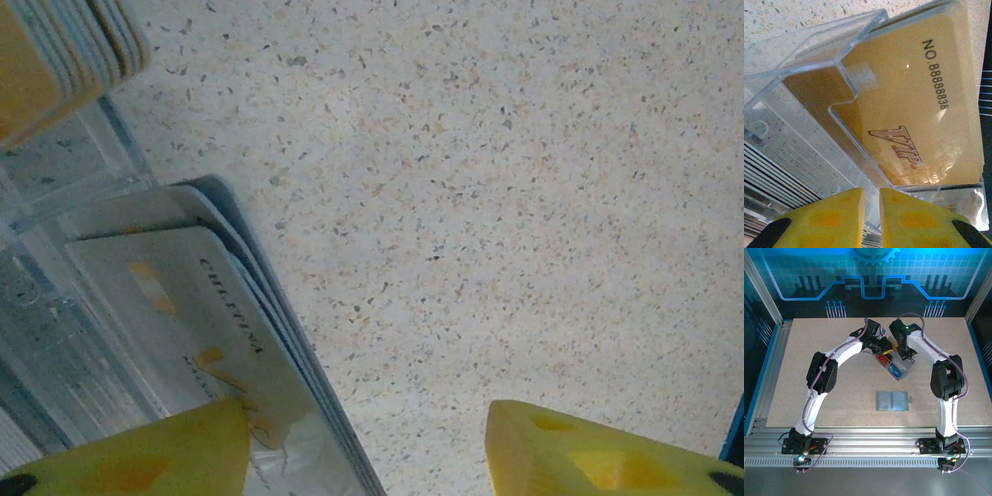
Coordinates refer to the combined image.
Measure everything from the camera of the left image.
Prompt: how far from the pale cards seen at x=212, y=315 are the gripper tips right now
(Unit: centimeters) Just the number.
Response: 3.7

